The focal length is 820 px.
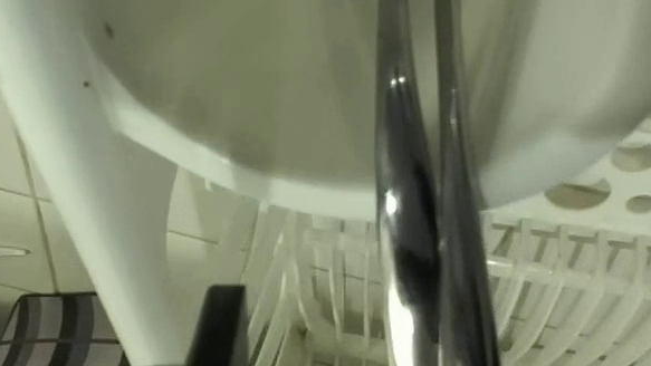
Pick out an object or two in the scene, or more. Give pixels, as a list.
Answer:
- fork [402,83]

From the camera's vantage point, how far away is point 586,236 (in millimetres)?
337

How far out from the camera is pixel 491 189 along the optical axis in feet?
0.561

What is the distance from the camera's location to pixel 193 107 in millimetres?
168

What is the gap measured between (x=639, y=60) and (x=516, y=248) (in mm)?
206

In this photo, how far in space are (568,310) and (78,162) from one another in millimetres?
251

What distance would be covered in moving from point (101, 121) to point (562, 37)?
0.091 meters

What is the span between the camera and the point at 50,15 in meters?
0.144

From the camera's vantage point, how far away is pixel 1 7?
0.460 feet

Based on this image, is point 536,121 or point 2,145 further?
point 2,145

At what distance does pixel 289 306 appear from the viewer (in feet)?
1.421

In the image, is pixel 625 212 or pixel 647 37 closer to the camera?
pixel 647 37

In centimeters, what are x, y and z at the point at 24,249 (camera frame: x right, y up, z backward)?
(-17.4, -3.8, -46.8)

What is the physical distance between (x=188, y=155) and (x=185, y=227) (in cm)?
24.6

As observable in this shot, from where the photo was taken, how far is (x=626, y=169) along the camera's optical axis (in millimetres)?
307

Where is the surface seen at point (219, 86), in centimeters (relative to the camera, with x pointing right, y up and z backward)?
(-2.2, 2.0, -17.3)

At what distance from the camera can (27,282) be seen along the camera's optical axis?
505 mm

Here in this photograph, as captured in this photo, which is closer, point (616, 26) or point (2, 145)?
point (616, 26)
